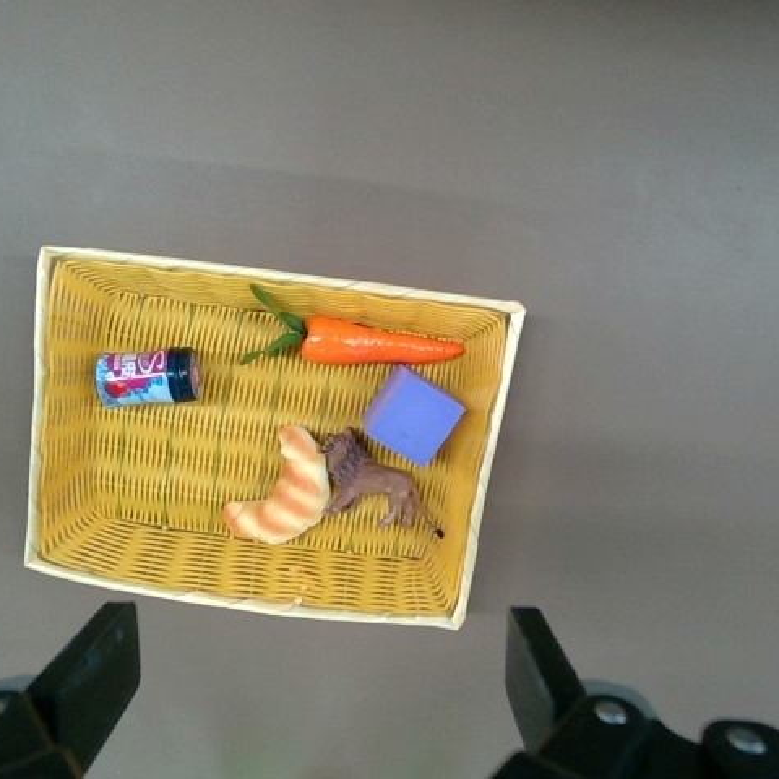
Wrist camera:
the yellow basket at (39, 422) fingertip range (m)	0.444
